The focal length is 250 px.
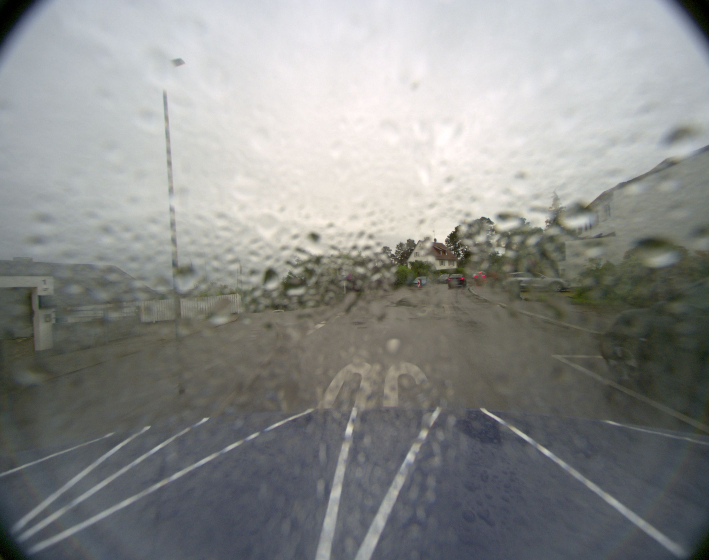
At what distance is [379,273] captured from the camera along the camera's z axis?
34603 millimetres

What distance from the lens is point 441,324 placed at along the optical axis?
8.58 m

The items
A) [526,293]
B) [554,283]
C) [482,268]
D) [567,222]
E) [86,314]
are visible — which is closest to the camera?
[86,314]

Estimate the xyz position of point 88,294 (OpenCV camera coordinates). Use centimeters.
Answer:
(-1533, 69, 1426)

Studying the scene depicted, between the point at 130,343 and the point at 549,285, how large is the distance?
23215 mm

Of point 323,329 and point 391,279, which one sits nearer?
point 323,329

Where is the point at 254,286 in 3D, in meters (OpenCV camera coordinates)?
(-11.96, 0.46, 29.40)

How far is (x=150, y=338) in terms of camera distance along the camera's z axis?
8.84 metres

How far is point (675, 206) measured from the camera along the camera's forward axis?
17901 mm

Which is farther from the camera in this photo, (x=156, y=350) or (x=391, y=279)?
(x=391, y=279)

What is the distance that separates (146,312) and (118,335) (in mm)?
3211

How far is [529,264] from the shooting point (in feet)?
71.9

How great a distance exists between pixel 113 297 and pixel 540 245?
35.6 metres

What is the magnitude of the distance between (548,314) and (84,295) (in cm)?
2293

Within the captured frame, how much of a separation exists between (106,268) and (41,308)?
519 inches

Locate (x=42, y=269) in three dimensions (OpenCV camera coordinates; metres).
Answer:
(-18.07, -0.76, 14.37)

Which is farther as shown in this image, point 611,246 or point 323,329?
point 611,246

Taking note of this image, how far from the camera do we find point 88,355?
7177 mm

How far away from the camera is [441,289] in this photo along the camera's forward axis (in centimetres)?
2794

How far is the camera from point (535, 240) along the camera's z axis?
85.8 ft

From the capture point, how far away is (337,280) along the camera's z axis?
21.7 m

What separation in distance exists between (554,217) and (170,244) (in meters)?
33.8

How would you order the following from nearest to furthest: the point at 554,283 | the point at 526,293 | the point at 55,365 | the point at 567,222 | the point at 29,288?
the point at 55,365
the point at 29,288
the point at 554,283
the point at 526,293
the point at 567,222
